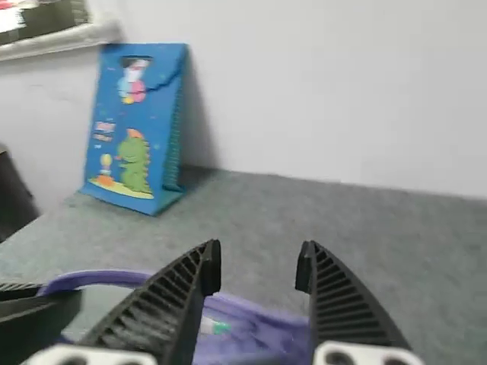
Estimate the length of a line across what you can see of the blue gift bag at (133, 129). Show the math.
Actual size ≈ 27.3 cm
Opposite edges: (130, 208), (138, 43)
Size in the image = √((138 − 130)² + (208 − 43)²) = 165 px
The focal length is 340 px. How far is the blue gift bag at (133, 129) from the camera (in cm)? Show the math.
Distance = focal length × actual size / size in the image = 340 × 27.3 / 165 = 56.3 cm
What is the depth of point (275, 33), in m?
0.447
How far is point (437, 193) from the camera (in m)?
0.446
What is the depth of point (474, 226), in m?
0.387
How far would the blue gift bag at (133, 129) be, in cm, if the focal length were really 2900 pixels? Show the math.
Distance = focal length × actual size / size in the image = 2900 × 27.3 / 165 = 479.8 cm
